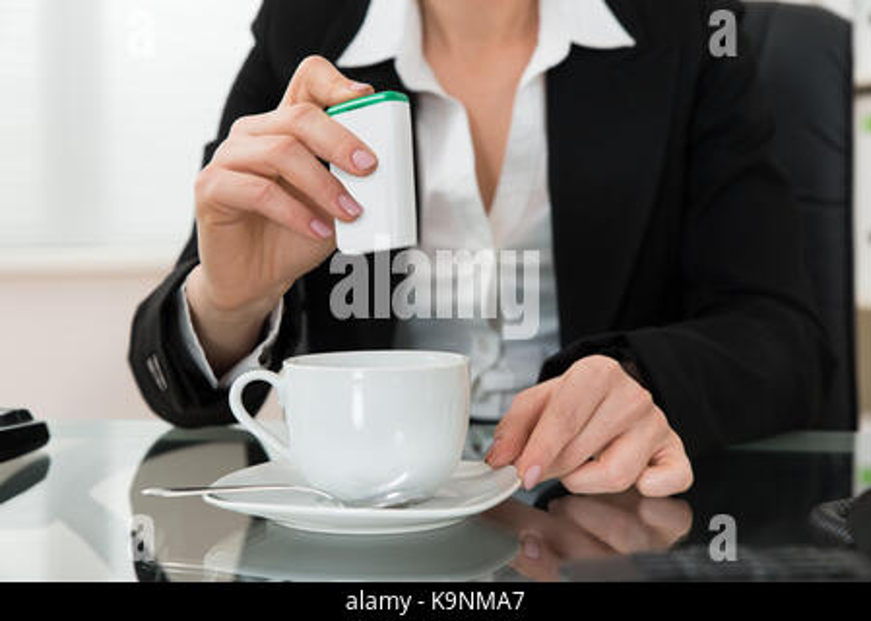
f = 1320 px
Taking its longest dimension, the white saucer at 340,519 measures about 14.4 centimeters.
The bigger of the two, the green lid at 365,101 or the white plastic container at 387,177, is the white plastic container.
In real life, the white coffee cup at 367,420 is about 10.8 centimeters long.
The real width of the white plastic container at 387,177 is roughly 4.0 centimeters.
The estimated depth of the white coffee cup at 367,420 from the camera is 60.3 centimeters.
